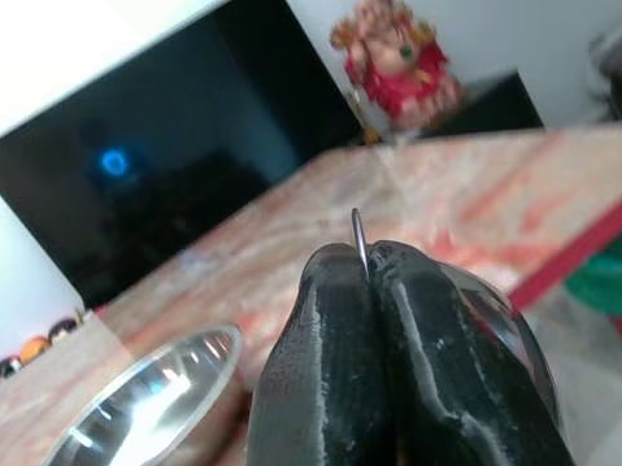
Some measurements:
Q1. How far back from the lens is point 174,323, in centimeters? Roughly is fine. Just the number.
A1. 67

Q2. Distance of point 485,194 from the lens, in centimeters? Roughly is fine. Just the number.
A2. 47

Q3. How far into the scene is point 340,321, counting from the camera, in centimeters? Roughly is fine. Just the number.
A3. 7

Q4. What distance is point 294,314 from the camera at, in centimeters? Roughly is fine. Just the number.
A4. 7

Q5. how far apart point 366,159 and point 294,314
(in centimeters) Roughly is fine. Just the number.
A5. 79

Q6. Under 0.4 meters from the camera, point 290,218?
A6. No.

